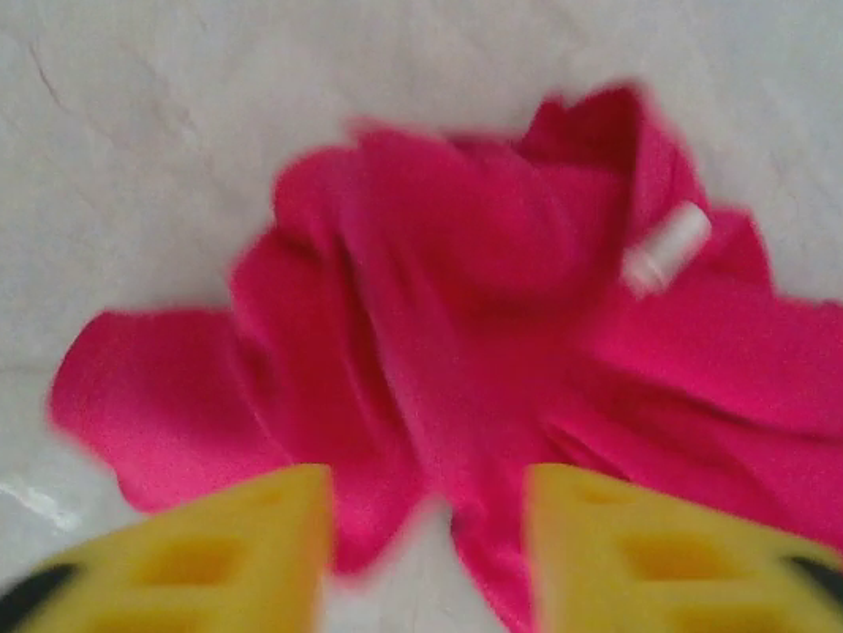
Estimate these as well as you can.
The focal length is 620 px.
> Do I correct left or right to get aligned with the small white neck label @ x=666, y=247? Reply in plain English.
To bring the tool in line with the small white neck label @ x=666, y=247, nudge it right.
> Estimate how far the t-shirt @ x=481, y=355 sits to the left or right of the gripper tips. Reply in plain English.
The side offset from the fingertips to the t-shirt @ x=481, y=355 works out to 2.0 cm right.
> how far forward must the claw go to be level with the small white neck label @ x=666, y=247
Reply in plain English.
Looking down the gripper's axis, the fingertips are behind the small white neck label @ x=666, y=247 by 13.9 cm.
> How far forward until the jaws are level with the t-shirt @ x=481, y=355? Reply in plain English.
Along the tool axis, the t-shirt @ x=481, y=355 sits beyond the tool tip by 11.7 cm.
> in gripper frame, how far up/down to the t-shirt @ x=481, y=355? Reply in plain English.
In gripper coordinates, the vertical correction needed to align with the t-shirt @ x=481, y=355 is 5.5 cm down.
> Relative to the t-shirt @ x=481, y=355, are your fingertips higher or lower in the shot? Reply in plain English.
The fingertips are lower in the shot.
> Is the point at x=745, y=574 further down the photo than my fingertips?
Yes.
